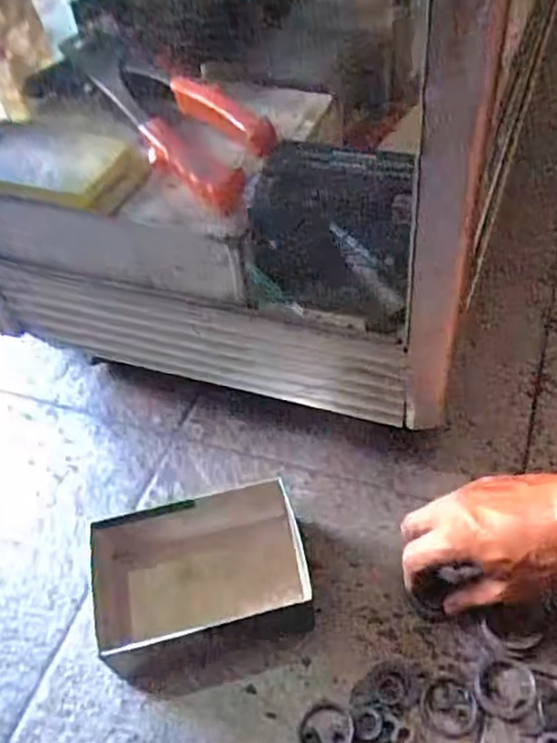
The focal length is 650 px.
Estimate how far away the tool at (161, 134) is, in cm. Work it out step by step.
Edges: (71, 38), (260, 157)
Real span across the view ≈ 16.7 cm
Span in the image = √((260 − 71)² + (157 − 38)²) = 223 px
Distance from the camera = focal length × real span / span in the image = 650 × 16.7 / 223 = 48.7 cm
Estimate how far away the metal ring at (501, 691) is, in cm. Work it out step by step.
Edges: (473, 691), (537, 691)
Real span across the view ≈ 4.3 cm
Span in the image = 537 − 473 = 64 px
Distance from the camera = focal length × real span / span in the image = 650 × 4.3 / 64 = 43.7 cm
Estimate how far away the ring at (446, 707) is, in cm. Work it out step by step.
Edges: (449, 676), (449, 738)
Real span across the view ≈ 4.2 cm
Span in the image = 738 − 676 = 62 px
Distance from the camera = focal length × real span / span in the image = 650 × 4.2 / 62 = 44.0 cm
